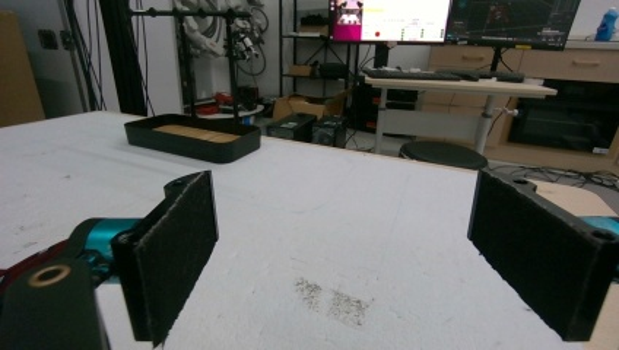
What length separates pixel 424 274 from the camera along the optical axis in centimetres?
23.3

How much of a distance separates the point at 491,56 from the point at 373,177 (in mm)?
2249

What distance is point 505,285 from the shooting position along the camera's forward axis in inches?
8.82

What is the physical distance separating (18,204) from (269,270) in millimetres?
270

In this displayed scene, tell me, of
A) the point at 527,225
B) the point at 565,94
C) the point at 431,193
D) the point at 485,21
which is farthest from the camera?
the point at 565,94

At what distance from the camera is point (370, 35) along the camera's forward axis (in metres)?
1.670

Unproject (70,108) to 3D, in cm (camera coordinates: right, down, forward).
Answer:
(-157.1, -44.5, 207.7)

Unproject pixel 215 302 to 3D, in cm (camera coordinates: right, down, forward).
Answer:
(-6.0, 8.2, 20.3)

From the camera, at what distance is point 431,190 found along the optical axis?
0.357m

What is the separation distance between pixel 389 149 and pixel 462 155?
124.1 cm

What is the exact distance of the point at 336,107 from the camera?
2.867 m

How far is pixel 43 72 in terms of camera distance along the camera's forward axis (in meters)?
2.047

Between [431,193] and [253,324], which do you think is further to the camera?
[431,193]

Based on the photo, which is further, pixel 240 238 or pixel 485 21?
pixel 485 21

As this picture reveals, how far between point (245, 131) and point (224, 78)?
119.68 inches

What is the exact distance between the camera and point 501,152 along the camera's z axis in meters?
2.431

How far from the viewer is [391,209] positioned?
12.47 inches

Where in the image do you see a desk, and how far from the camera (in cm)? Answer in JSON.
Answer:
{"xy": [456, 86], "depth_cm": 134.8}
